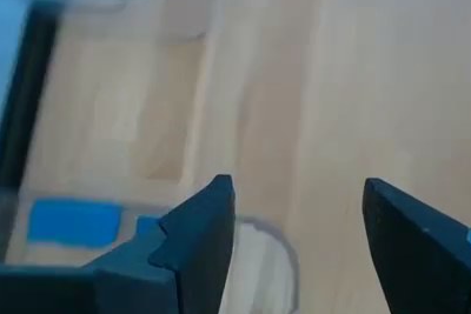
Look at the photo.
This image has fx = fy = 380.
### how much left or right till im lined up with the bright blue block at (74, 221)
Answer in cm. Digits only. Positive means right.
-17

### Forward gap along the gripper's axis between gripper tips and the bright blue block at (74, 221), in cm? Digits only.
16

